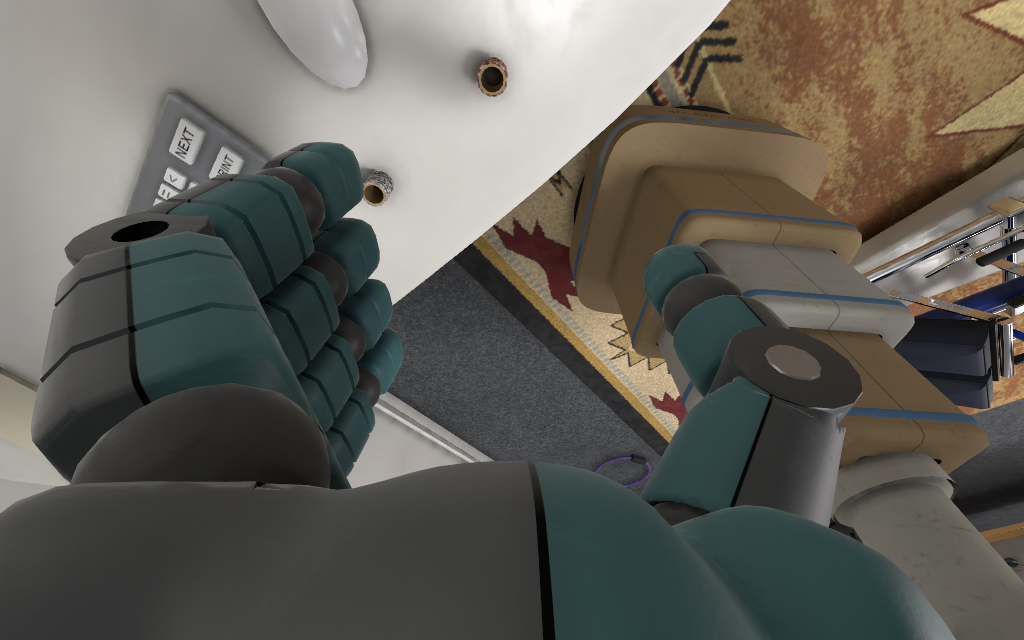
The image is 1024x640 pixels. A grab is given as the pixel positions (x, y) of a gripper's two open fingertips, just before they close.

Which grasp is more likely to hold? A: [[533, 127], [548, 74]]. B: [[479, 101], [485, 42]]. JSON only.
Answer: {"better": "B", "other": "misses"}

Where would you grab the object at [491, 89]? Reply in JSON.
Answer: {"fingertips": [[464, 67], [520, 81]]}

